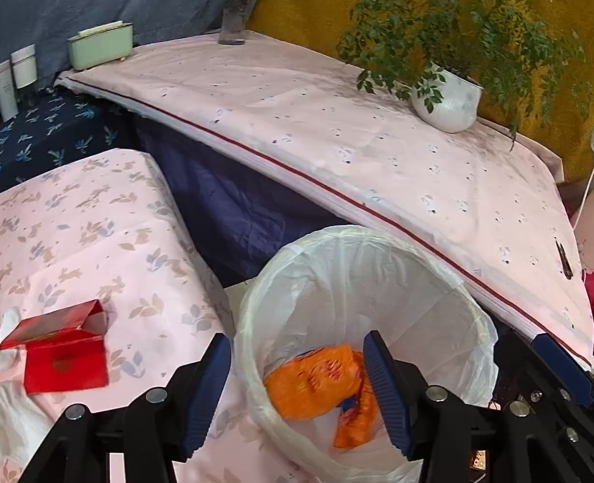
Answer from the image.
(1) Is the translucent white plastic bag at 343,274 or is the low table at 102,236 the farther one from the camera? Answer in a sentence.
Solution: Given the translucent white plastic bag at 343,274 and the low table at 102,236, the farther one from the lens is the translucent white plastic bag.
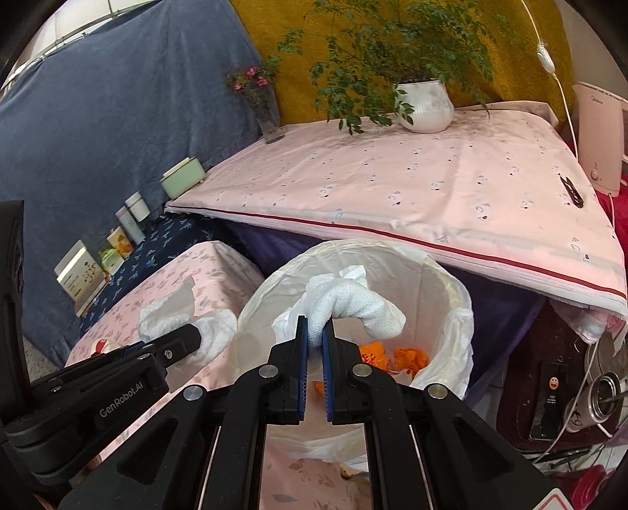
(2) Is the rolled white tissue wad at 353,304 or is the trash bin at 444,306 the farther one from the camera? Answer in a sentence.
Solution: Given the rolled white tissue wad at 353,304 and the trash bin at 444,306, the farther one from the lens is the trash bin.
